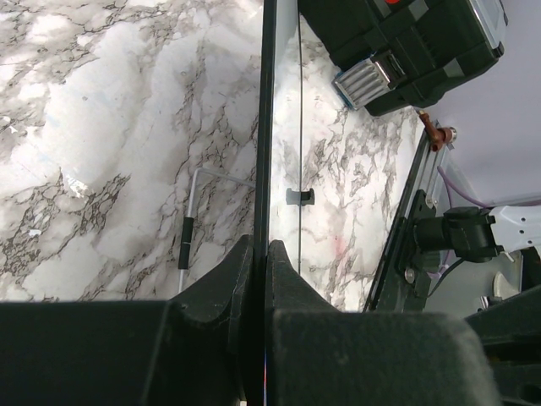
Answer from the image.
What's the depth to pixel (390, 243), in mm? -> 583
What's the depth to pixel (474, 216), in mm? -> 513
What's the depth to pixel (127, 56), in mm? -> 338
